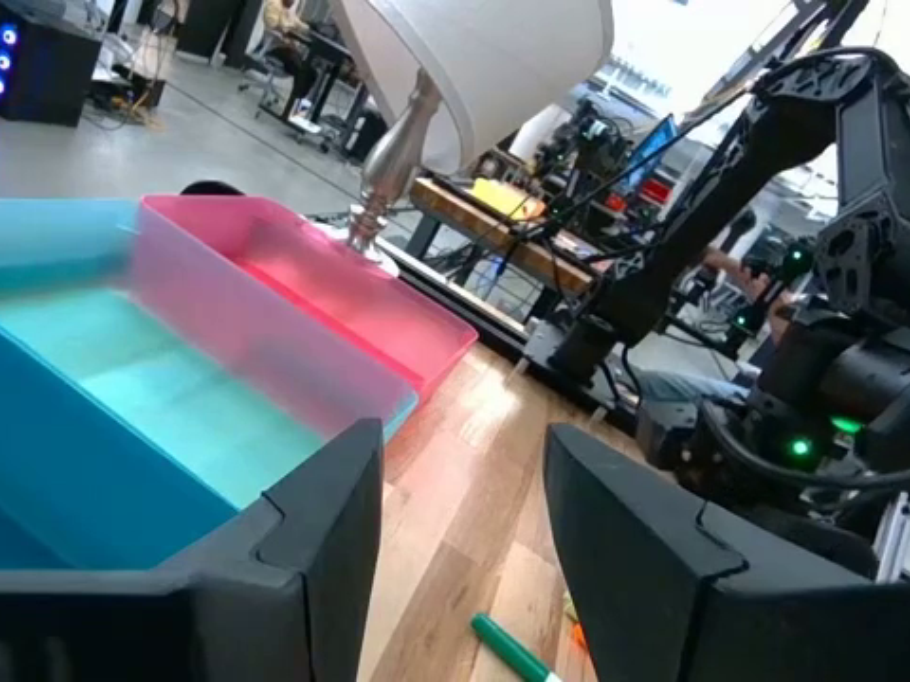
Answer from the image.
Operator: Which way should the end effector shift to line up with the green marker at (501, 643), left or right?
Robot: right
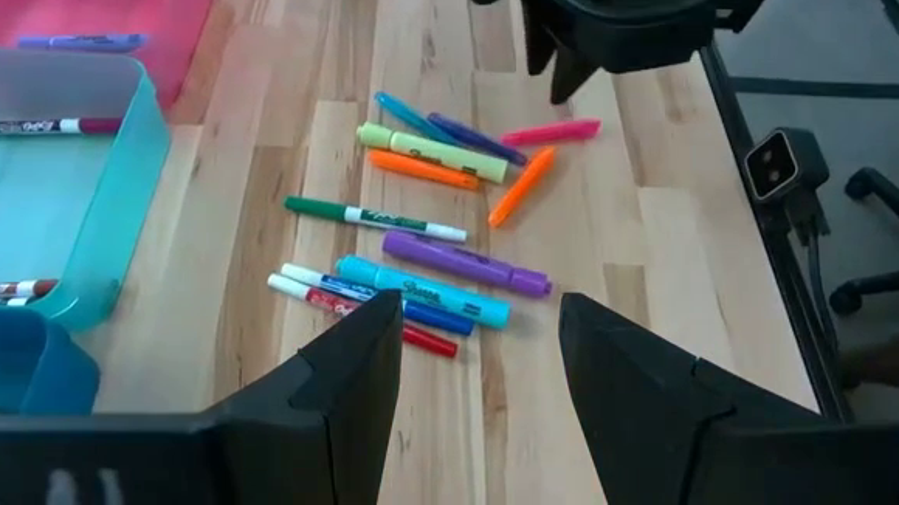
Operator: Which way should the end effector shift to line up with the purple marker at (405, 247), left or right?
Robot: left
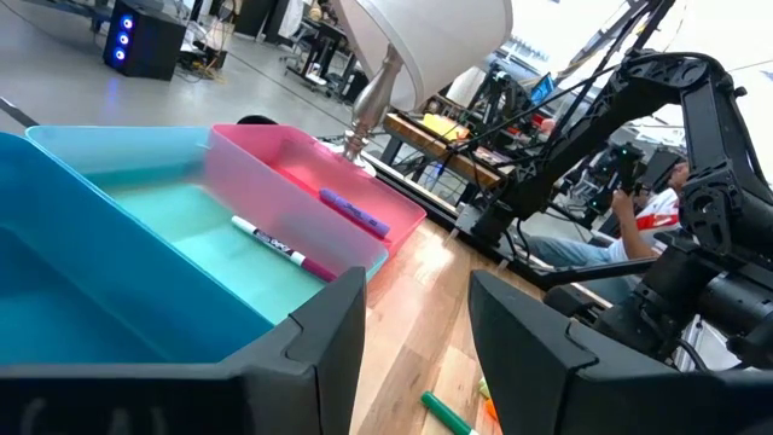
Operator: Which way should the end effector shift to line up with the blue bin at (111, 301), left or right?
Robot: left
